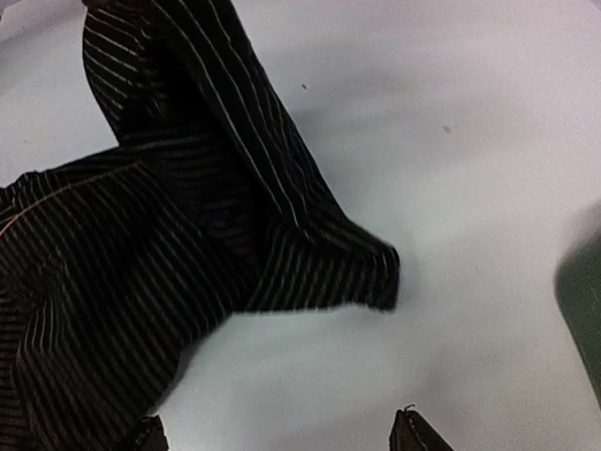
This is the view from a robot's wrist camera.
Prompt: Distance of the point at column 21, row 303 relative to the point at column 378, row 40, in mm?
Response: 291

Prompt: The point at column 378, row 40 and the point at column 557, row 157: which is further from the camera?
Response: point at column 378, row 40

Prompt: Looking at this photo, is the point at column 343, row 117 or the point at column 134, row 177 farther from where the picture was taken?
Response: point at column 343, row 117

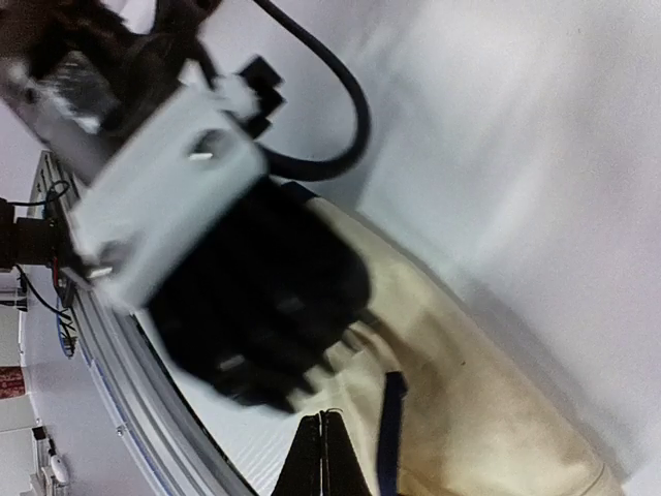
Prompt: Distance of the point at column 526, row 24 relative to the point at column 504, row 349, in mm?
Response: 149

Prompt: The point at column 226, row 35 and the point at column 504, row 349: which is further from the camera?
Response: point at column 226, row 35

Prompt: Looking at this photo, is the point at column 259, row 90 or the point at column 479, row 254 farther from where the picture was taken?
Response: point at column 479, row 254

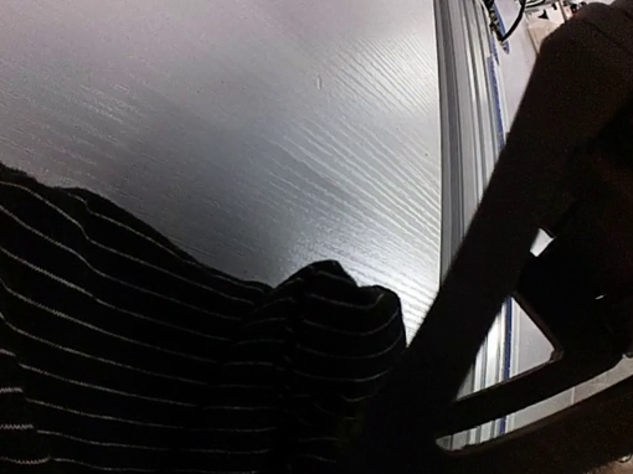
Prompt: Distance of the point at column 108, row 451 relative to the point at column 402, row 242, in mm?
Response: 149

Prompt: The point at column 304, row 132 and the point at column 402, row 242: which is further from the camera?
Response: point at column 402, row 242

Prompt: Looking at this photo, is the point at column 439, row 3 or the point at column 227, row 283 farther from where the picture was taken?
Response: point at column 439, row 3

